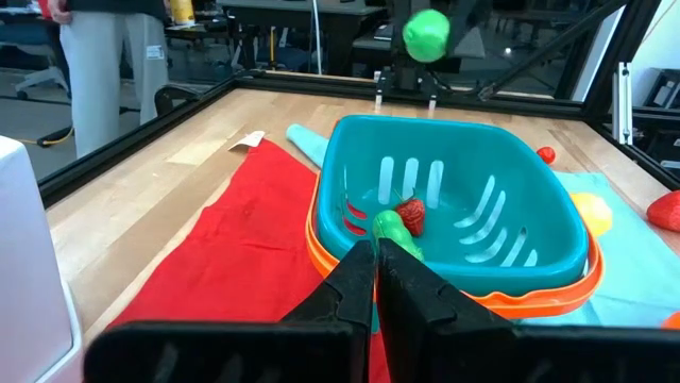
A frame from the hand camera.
how much sideways and how much vertical for the gripper to target the red cloth at pixel (x=237, y=276)
Answer in a sentence.
Pointing the fingers straight at the red cloth at pixel (x=237, y=276) calls for a shift of 3.7 inches left and 3.8 inches down.
How far ahead, along the approach direction, is the red cloth at pixel (x=237, y=276) from the gripper fingers? Answer in a sentence.
Along the gripper's pointing direction, the red cloth at pixel (x=237, y=276) lies ahead of the fingertips by 5.4 inches.
Is the strawberry at pixel (x=664, y=209) at a distance of less than 8 inches from the tips of the gripper fingers?
no
How far to the left or right of where the gripper is pointing is the green vegetable at pixel (x=388, y=223)? Answer in a sentence.
The lateral offset of the green vegetable at pixel (x=388, y=223) from the gripper fingertips is 1.1 inches right.
How far back from the lens is the basket at pixel (x=502, y=243)? Answer in a sentence.
The distance from the camera to the basket at pixel (x=502, y=243) is 11.3 inches.
depth of the green vegetable at pixel (x=388, y=223)
Answer in a sentence.
The distance from the camera to the green vegetable at pixel (x=388, y=223) is 11.6 inches.
left/right distance from the fingertips to the basket at pixel (x=502, y=243)
Answer in a sentence.
In the left-right direction, the basket at pixel (x=502, y=243) is displaced from the claw by 4.8 inches right.
